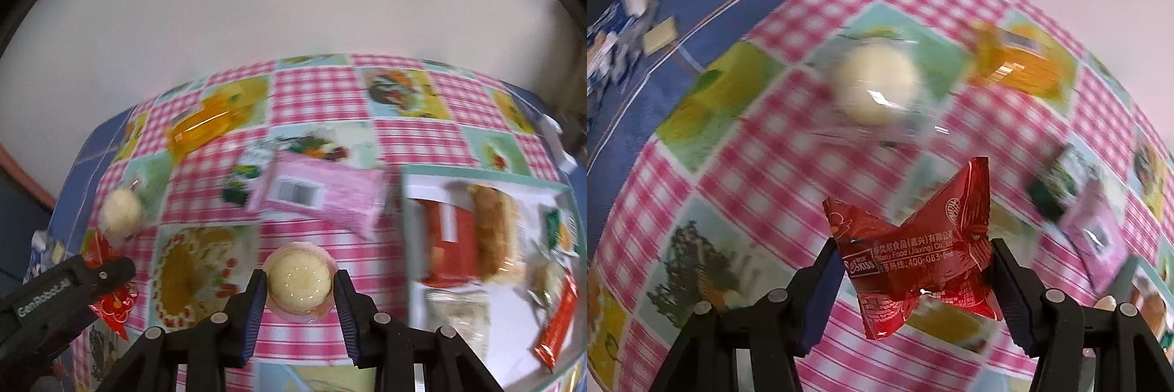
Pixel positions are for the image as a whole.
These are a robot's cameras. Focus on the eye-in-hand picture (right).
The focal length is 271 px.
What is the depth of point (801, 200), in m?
0.168
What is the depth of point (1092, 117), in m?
0.276
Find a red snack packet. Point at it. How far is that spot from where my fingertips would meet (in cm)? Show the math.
Where the fingertips would meet: pixel (913, 243), depth ≈ 13.1 cm
Red snack packet: pixel (918, 267), depth ≈ 9.8 cm
Forward = object depth − fingertip depth = 9.8 − 13.1 = -3.3 cm
Right of the fingertips ≈ 0.2 cm
Down from the fingertips ≈ 0.1 cm
Total distance = √(forward² + right² + down²) = √((-3.3)² + 0.2² + 0.1²) = 3.3 cm
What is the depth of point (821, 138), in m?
0.184
